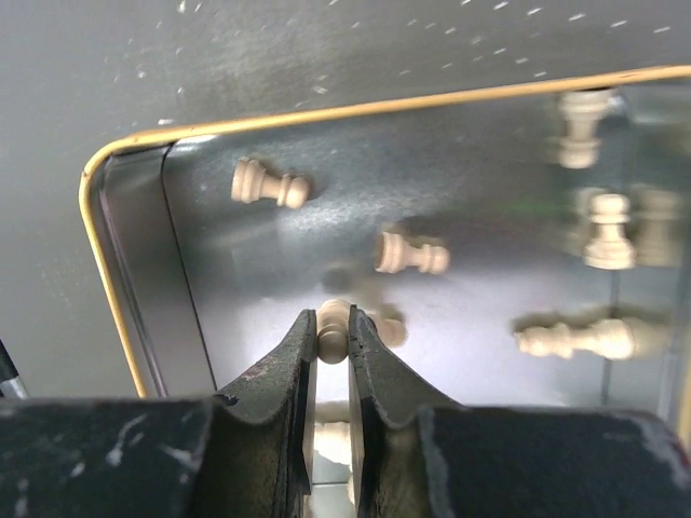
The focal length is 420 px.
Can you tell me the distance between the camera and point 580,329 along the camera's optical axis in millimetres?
178

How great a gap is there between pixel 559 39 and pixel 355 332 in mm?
128

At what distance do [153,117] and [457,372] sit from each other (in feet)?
0.56

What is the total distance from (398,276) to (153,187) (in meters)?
0.10

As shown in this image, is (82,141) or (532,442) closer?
(532,442)

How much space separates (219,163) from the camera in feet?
0.55

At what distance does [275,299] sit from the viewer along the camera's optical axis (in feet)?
0.61

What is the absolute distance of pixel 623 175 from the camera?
0.532 ft

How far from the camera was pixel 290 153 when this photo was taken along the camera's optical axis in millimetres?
165

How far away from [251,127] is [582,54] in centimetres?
12.4

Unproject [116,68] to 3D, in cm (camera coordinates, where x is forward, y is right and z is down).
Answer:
(16.0, -8.8, -7.4)

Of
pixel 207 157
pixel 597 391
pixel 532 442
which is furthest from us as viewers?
pixel 597 391

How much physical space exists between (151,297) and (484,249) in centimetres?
13.1

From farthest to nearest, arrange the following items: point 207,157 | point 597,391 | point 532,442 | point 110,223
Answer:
point 597,391
point 207,157
point 110,223
point 532,442

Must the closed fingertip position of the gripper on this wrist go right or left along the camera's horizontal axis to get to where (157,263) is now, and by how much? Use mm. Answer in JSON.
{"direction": "left", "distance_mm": 68}

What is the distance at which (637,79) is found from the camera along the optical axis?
10.4 cm

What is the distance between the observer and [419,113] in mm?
159

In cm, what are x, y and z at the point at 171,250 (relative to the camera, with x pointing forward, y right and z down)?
(17.5, -7.2, -0.5)

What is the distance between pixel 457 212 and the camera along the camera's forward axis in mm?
170

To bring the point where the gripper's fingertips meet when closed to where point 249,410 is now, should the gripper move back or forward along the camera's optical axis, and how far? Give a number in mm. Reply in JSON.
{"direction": "back", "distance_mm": 81}

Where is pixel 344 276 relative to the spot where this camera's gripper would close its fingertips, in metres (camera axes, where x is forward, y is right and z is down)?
(0.033, 0.004, -0.014)

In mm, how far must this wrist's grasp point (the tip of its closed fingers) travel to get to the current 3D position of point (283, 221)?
50

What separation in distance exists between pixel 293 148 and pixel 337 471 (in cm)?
16.1

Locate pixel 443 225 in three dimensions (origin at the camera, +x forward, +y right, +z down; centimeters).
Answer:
(17.2, 4.0, -1.5)

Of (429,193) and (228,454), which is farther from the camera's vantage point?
(429,193)

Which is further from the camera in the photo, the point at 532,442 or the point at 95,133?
the point at 95,133

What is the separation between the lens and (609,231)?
6.23 inches
